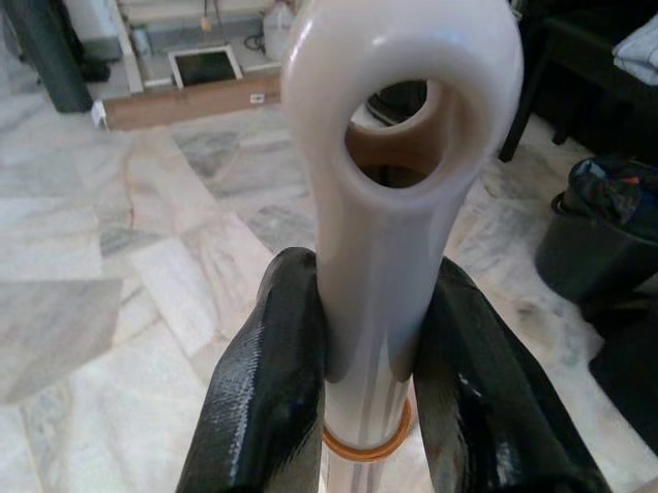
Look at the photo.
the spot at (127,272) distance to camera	0.999m
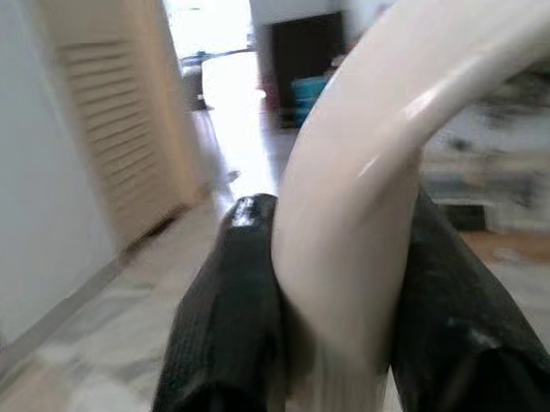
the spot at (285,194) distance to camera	0.060m
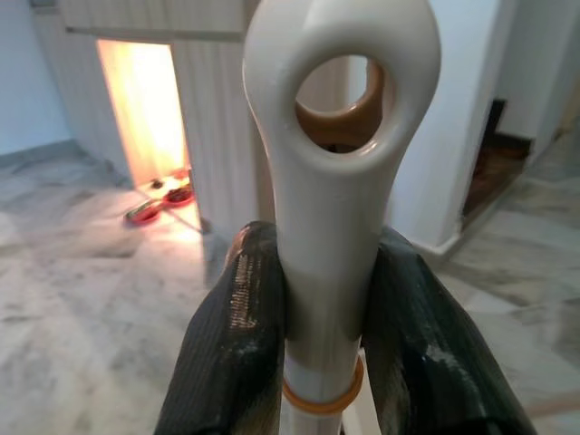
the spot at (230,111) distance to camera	1.027m
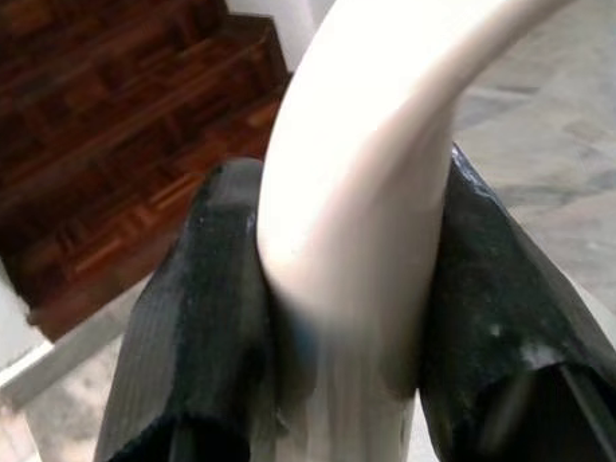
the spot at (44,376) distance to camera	1.080m
